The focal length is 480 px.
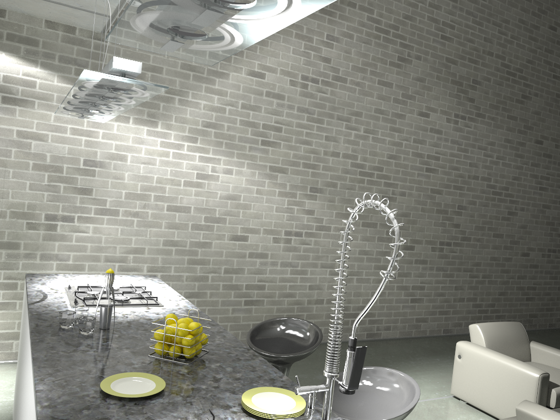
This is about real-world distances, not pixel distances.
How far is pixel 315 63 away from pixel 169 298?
3.45 meters

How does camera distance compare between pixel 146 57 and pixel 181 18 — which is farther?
pixel 146 57

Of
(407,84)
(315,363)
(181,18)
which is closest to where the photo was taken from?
(181,18)

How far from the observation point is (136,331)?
232cm

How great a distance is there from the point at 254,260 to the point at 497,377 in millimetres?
2582

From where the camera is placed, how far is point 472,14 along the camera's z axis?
6.60m

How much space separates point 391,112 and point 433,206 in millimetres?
1428

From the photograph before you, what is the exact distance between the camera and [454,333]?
690cm

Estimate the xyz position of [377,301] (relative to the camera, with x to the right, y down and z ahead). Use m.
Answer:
(1.23, 1.16, 6.17)

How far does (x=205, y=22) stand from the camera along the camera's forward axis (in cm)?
102

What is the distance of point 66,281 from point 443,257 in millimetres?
5032

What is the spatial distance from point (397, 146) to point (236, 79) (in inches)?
90.4

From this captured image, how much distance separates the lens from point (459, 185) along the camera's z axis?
6716 mm

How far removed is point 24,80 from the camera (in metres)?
4.13

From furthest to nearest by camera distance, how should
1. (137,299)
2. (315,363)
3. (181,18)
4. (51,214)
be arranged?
(315,363) → (51,214) → (137,299) → (181,18)

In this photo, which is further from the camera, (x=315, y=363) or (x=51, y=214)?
(x=315, y=363)

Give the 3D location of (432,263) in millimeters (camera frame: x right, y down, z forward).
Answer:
(2067, 724, 6583)

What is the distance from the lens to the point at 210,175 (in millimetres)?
4984

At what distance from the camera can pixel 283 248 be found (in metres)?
5.46

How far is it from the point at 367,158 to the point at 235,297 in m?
2.31

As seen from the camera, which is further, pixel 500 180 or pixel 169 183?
pixel 500 180

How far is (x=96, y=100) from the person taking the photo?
2.22 meters

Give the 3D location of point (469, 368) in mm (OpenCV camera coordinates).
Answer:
(1698, 1424, 4347)
